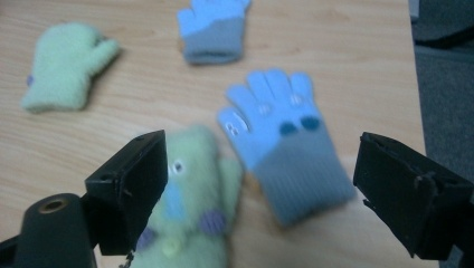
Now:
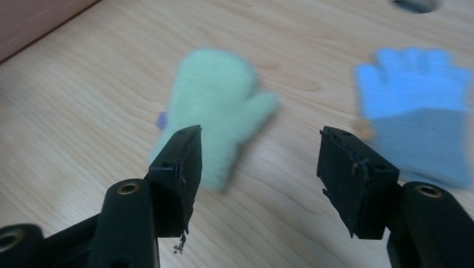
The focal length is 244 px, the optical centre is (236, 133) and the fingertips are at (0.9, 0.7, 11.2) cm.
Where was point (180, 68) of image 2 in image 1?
[38, 42]
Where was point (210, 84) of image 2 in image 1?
[63, 44]
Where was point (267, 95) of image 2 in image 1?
[109, 41]
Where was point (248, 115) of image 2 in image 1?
[95, 56]
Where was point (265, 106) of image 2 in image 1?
[108, 48]
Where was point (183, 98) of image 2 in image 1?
[43, 60]
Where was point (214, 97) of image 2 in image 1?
[66, 52]
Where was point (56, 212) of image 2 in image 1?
out of view
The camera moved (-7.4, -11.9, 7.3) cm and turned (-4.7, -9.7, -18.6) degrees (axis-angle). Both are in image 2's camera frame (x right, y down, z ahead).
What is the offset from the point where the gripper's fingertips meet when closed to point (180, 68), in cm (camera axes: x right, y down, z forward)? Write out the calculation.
Match in image 1: (38, 42)
Lens distortion: small
Without the rotation = (38, 42) rotated by (4.7, 9.7, 18.6) degrees = (130, -20)
Shift in y = -20 - 68 = -88 px
Pixels from centre = -20 - 133 = -153 px
Depth = (focal length × move down - pixels from centre × move ahead) / shift = (244 × (-11.9) - (-153) × 7.3) / (-88) = (-2903.6 - (-1116.9)) / (-88) = -1786.7 / (-88) = 20.3 cm
Right of the camera = (x - centre x) × depth / focal length = (180 - 236) × 20.3 / 244 = -4.7 cm
Down from the camera = (y - centre y) × depth / focal length = (68 - 133) × 20.3 / 244 = -5.4 cm
From the fingertips = (right, down, depth) - fingertips = (-4.7, -5.4, 20.3) - (0.9, 0.7, 11.2) = (-5.6, -6.1, 9.1) cm
Between the fingers? no
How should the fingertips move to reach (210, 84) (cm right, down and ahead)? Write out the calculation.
Match in image 1: (63, 44)
Lens distortion: small
Without the rotation = (63, 44) rotated by (4.7, 9.7, 18.6) degrees = (150, -13)
Shift in y = -13 - 84 = -97 px
Pixels from centre = -13 - 133 = -146 px
Depth = (focal length × move down - pixels from centre × move ahead) / shift = (244 × (-11.9) - (-146) × 7.3) / (-97) = (-2903.6 - (-1065.8)) / (-97) = -1837.8 / (-97) = 18.9 cm
Right of the camera = (x - centre x) × depth / focal length = (210 - 236) × 18.9 / 244 = -2.0 cm
Down from the camera = (y - centre y) × depth / focal length = (84 - 133) × 18.9 / 244 = -3.8 cm
From the fingertips = (right, down, depth) - fingertips = (-2.0, -3.8, 18.9) - (0.9, 0.7, 11.2) = (-2.9, -4.5, 7.7) cm
Between the fingers? no
